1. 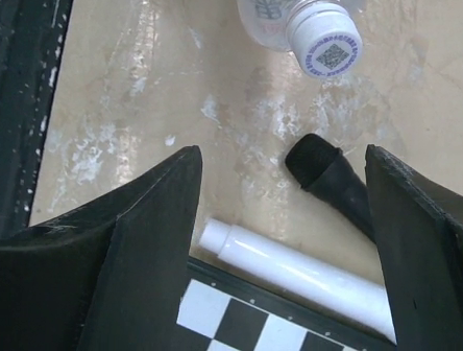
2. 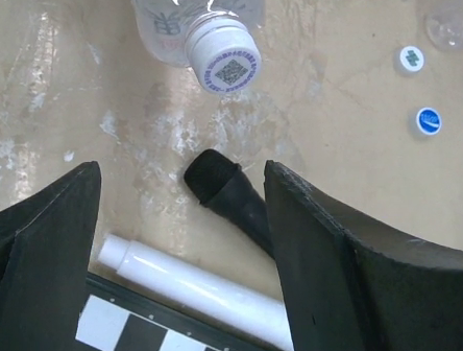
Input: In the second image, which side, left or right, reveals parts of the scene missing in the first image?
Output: Right
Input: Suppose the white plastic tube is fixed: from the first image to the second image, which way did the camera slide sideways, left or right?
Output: Right
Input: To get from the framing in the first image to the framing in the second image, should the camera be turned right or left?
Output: Right
